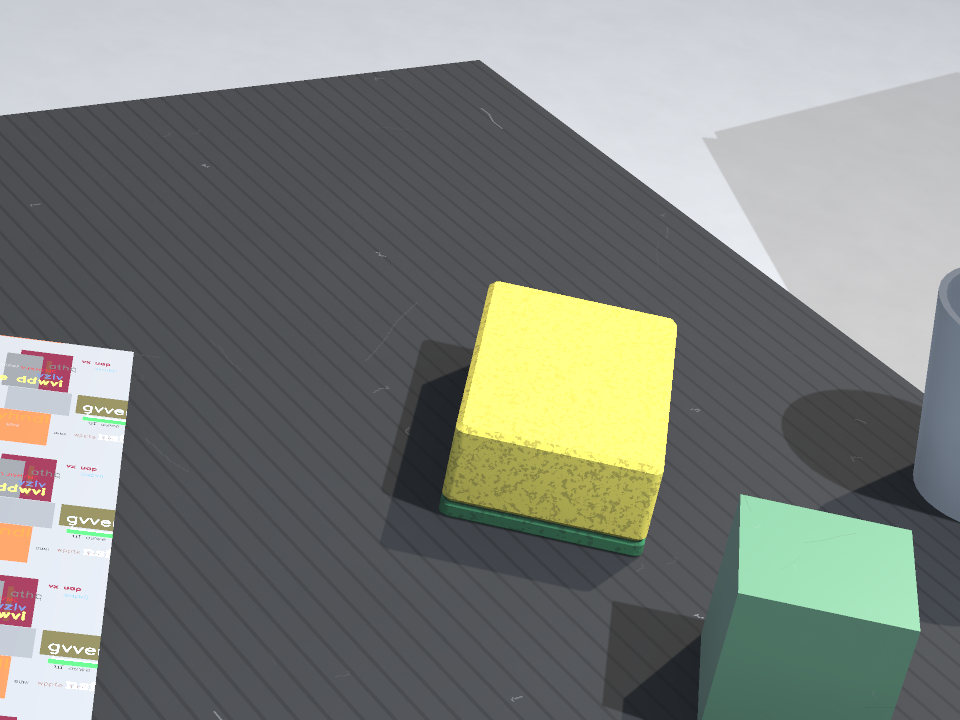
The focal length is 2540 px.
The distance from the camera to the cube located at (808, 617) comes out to 78 cm.
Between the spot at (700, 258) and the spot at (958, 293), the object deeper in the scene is the spot at (700, 258).
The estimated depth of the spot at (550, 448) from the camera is 87 cm.
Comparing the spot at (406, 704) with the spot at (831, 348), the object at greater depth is the spot at (831, 348).
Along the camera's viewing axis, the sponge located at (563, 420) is 89 cm out.
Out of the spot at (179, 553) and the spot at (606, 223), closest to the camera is the spot at (179, 553).
